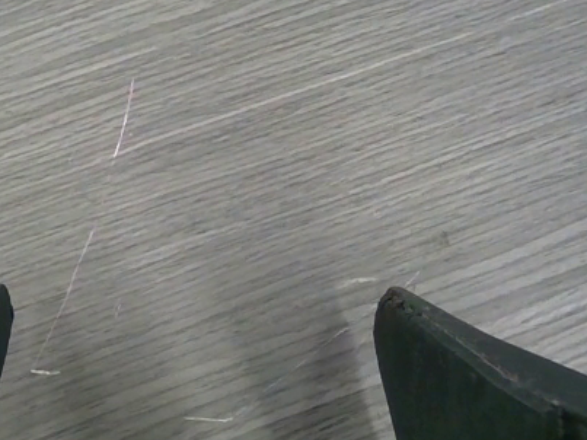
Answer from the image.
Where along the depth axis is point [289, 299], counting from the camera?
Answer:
0.181m.
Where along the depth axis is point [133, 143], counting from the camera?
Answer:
0.193m.
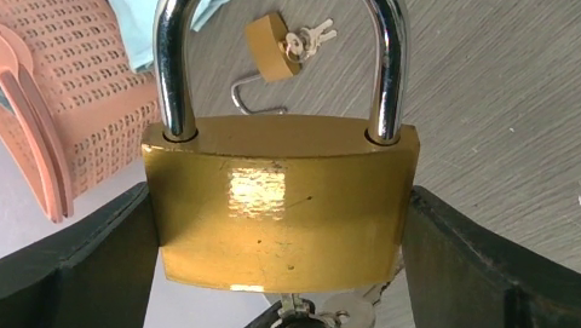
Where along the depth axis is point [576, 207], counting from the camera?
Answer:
0.323m.
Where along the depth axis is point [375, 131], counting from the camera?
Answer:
0.126m.
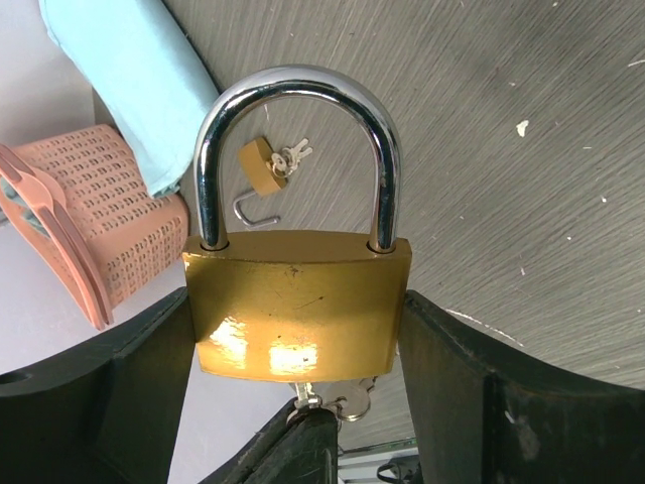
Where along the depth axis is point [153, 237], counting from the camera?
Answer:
0.610m.
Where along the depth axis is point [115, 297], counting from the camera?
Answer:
0.605m.
